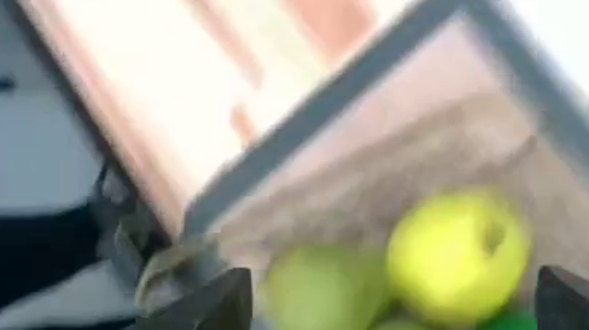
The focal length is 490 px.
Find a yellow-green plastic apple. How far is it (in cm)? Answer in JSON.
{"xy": [458, 248], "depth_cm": 26.2}
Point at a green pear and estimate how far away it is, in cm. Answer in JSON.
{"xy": [327, 288], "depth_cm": 28.8}
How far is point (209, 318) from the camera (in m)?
0.080
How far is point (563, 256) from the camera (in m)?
0.311
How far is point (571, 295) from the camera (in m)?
0.090
